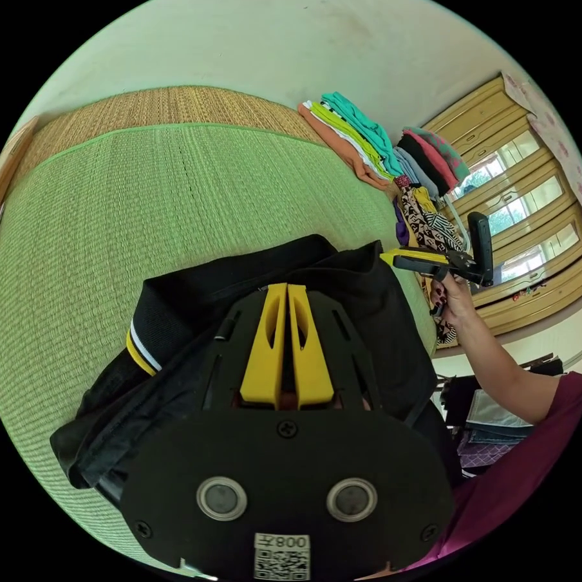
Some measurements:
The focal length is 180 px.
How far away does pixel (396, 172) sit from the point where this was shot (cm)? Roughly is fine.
around 64 cm
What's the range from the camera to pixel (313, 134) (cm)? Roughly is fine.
around 57 cm
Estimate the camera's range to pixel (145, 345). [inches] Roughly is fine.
around 5 in
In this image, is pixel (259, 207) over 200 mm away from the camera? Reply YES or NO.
YES
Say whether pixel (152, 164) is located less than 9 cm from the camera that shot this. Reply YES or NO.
NO
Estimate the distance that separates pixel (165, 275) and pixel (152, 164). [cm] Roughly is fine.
around 22 cm
